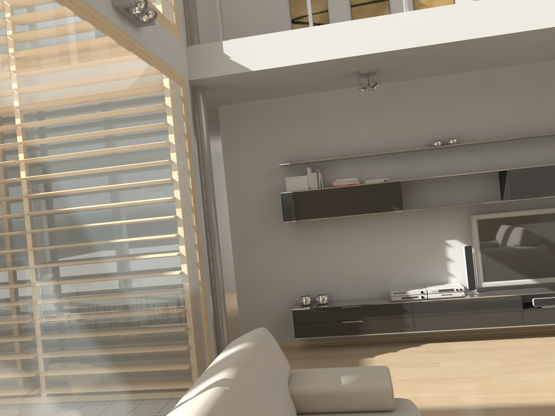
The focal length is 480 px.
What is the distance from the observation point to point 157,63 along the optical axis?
3550 millimetres

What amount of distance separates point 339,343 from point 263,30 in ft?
11.4

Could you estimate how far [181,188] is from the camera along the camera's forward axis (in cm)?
381

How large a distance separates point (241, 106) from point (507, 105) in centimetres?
275

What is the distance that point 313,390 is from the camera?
2431mm

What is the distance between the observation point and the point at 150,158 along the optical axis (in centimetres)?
326

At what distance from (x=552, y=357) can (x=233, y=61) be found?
374 cm

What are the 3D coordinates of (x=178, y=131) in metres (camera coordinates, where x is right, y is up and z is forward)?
(-0.79, 0.61, 3.86)

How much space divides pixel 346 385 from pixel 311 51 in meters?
2.77

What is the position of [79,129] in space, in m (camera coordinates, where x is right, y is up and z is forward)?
(-1.00, 0.40, 2.43)

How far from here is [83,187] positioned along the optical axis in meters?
2.41

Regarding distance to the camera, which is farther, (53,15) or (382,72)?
(382,72)

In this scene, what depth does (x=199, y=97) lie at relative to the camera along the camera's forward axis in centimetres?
443

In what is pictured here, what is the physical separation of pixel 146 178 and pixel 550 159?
396cm

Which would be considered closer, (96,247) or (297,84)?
(96,247)

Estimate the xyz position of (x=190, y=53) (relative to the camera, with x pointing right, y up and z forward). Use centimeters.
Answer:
(-77, 136, 424)

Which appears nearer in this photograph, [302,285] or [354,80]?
[354,80]

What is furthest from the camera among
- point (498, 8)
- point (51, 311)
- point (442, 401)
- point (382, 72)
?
point (382, 72)

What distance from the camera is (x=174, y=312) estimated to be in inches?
134

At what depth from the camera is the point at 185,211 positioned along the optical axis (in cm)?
383

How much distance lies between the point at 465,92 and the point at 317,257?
7.50 feet

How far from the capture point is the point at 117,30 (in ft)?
9.68

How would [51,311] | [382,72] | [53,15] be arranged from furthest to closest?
[382,72] → [53,15] → [51,311]
